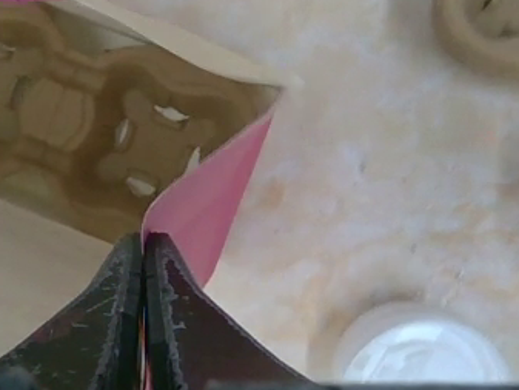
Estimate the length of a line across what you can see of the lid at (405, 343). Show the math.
True span ≈ 7.7 cm
Edges: (341, 342), (492, 345)
Span in pixels = √((492 - 341)² + (345 - 342)²) = 151 px
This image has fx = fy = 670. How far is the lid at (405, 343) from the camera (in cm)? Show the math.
Depth = focal length × true span / span in pixels = 670 × 7.7 / 151 = 34.2 cm
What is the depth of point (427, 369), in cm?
35.5
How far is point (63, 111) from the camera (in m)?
0.378
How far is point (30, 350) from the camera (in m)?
0.083
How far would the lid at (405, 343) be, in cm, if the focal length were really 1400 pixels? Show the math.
Depth = focal length × true span / span in pixels = 1400 × 7.7 / 151 = 71.4 cm
